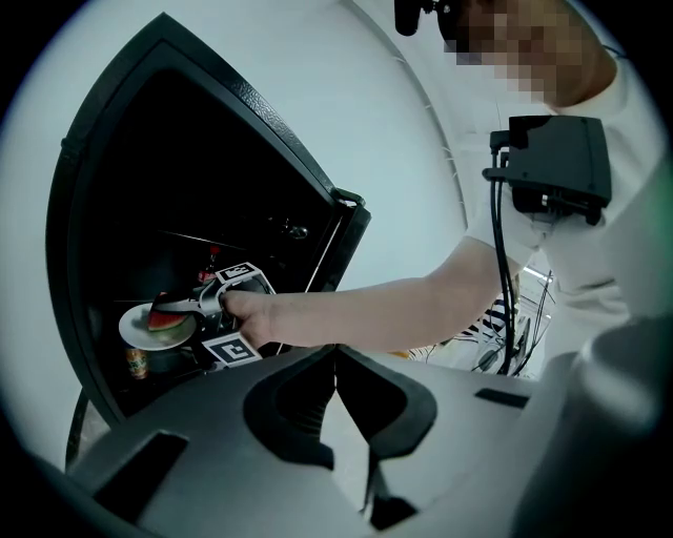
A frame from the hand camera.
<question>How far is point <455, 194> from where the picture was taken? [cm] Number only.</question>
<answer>191.3</answer>
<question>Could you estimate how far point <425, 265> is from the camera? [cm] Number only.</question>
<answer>202.8</answer>
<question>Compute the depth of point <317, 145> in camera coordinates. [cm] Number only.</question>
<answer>73.0</answer>
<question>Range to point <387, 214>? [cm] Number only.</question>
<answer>124.2</answer>
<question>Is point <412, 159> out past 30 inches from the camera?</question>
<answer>Yes.</answer>
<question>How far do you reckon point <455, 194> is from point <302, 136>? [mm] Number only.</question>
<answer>2338</answer>
